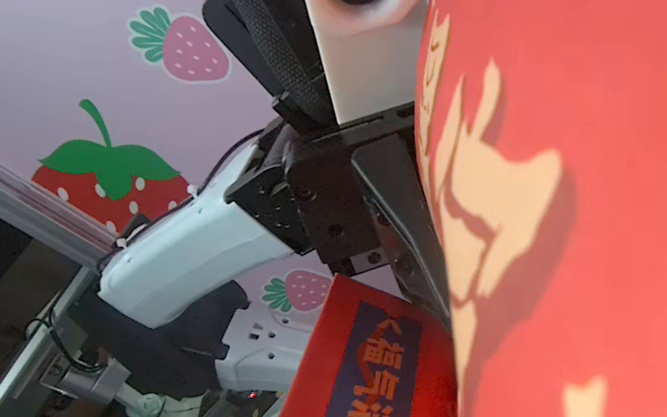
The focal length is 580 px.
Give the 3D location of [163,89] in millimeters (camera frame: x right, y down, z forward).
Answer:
(-171, -118, 744)

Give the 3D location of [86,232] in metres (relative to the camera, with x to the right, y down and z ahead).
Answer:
(-0.272, 0.033, 0.801)

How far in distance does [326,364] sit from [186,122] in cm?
60.0

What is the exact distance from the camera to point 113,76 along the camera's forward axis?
74.1 cm

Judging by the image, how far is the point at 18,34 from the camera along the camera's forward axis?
72.8cm

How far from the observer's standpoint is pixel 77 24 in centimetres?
72.2

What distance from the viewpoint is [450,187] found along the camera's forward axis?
4.09 inches

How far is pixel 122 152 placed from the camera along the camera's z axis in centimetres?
77.5

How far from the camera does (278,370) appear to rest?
1.633ft

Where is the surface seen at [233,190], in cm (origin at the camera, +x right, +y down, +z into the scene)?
(-4.8, -0.7, 34.9)

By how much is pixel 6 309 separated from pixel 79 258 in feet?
0.60

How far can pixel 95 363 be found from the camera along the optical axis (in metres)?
0.93

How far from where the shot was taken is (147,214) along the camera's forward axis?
80.4 centimetres

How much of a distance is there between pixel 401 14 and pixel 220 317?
36.3 cm

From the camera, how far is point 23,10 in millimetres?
719
